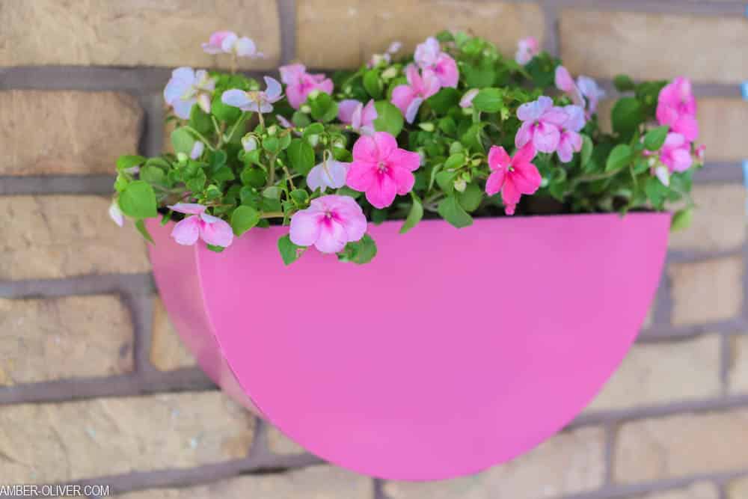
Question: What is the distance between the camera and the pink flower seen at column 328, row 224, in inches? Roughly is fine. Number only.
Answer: 19

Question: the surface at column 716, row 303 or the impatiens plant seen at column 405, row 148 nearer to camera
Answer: impatiens plant seen at column 405, row 148

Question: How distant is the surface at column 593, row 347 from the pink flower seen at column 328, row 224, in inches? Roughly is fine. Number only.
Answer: 8

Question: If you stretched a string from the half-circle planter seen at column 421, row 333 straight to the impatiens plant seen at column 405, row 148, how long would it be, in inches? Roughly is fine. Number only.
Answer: 4

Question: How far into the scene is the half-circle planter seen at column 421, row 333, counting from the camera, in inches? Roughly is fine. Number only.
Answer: 22

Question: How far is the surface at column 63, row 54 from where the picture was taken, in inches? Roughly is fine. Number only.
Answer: 23

